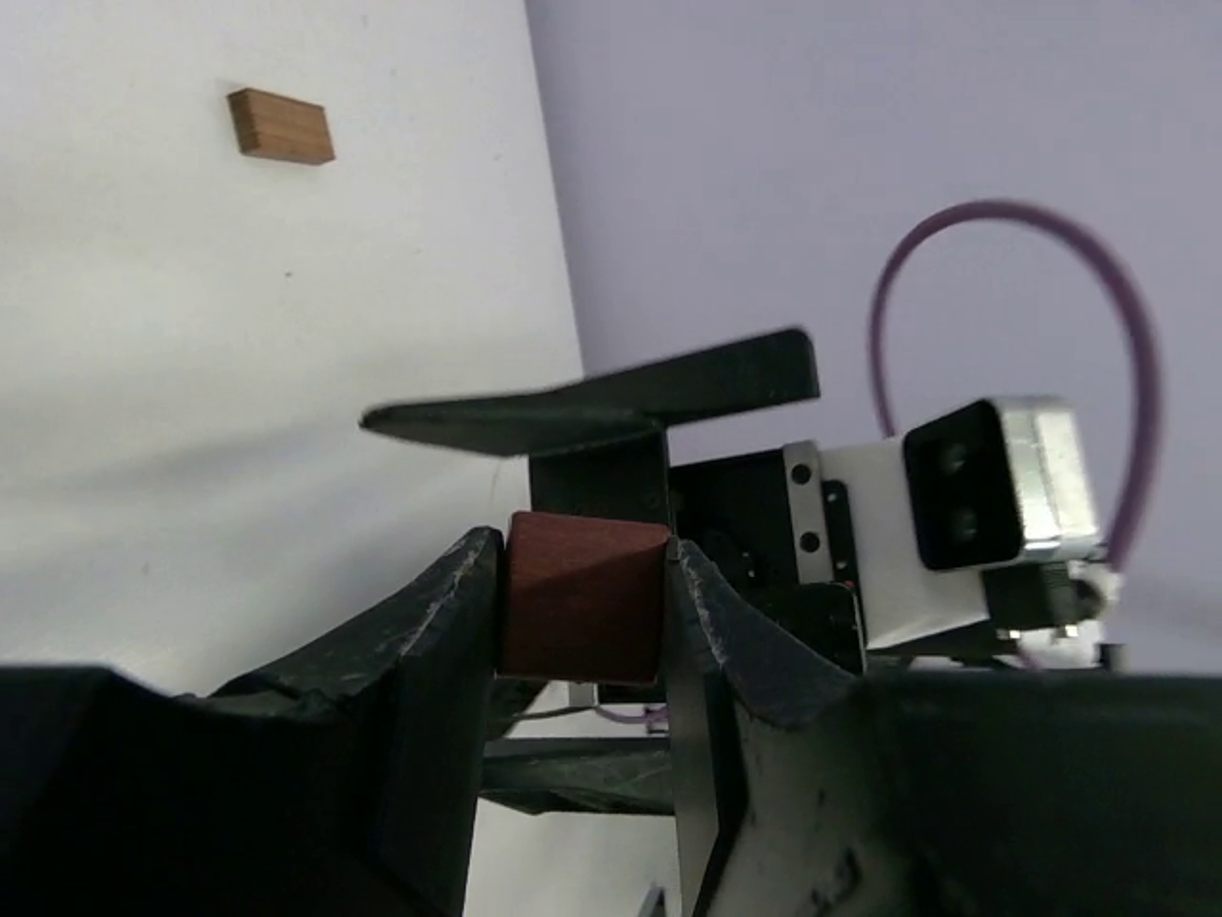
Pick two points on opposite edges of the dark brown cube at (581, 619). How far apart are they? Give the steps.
Physical span ≈ 2.9 cm
Edge pixels: (577, 680), (590, 520)
Span in the image = √((590 - 577)² + (680 - 520)²) = 161 px
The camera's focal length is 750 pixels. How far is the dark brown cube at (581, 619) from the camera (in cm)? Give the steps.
Depth = focal length × physical span / span in the image = 750 × 2.9 / 161 = 13.5 cm
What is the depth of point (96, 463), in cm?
30.3
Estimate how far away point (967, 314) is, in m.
0.72
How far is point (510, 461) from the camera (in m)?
0.65
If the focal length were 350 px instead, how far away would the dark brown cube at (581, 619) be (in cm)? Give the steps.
Depth = focal length × physical span / span in the image = 350 × 2.9 / 161 = 6.3 cm
